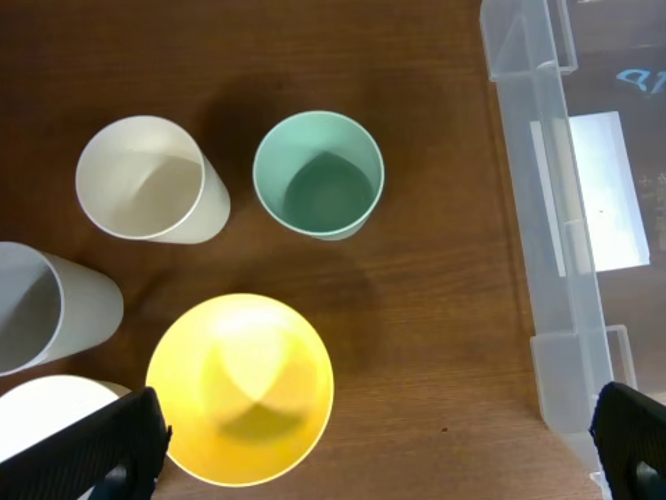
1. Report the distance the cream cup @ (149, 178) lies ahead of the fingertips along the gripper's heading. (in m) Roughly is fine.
0.24
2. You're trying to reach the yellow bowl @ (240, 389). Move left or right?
left
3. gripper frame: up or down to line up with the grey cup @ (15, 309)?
down
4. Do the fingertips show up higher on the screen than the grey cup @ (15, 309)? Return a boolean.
false
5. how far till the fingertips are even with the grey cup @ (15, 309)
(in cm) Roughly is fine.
19
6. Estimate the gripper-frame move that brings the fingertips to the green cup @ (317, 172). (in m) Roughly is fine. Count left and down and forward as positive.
[+0.05, +0.03, +0.27]
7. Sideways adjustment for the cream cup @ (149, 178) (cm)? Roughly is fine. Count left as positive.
+17
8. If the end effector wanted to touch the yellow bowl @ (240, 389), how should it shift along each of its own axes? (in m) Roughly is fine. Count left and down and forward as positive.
[+0.10, +0.16, +0.18]
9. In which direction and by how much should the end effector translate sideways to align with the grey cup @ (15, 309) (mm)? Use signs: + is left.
+254
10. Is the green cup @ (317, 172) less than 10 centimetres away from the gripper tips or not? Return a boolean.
false
